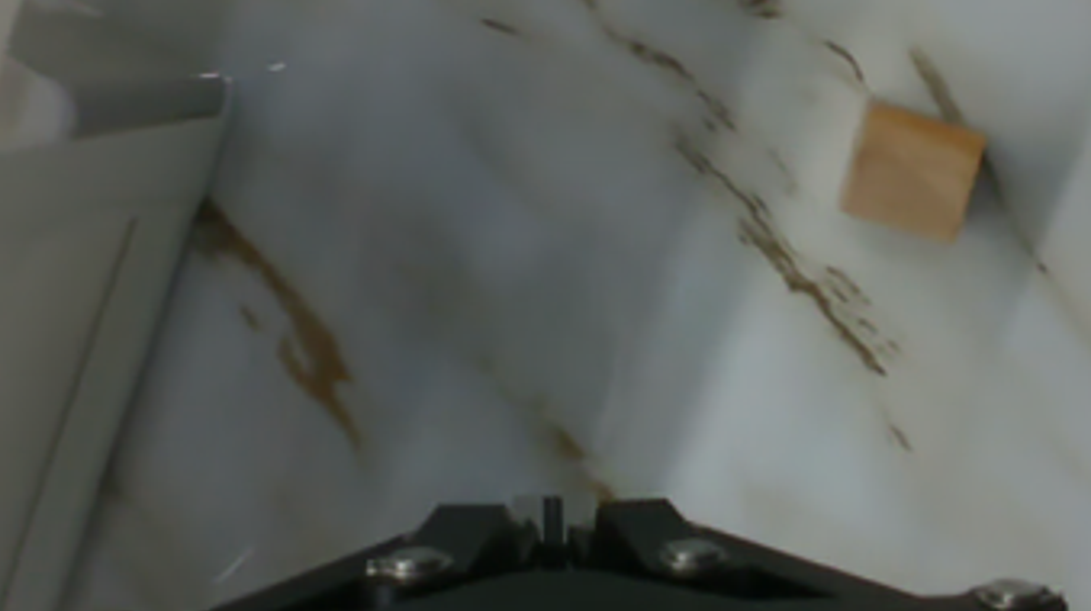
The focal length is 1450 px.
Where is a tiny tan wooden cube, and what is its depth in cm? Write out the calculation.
Pixel: (915, 162)
Endpoints: (853, 154), (970, 190)
Size in pixels = sqrt((970 - 853)^2 + (190 - 154)^2) = 122 px
Actual size ≈ 3.1 cm
Depth = focal length * actual size / size in pixels = 1450 * 3.1 / 122 = 36.8 cm
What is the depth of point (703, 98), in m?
0.42
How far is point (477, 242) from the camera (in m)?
0.43
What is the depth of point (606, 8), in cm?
42.0
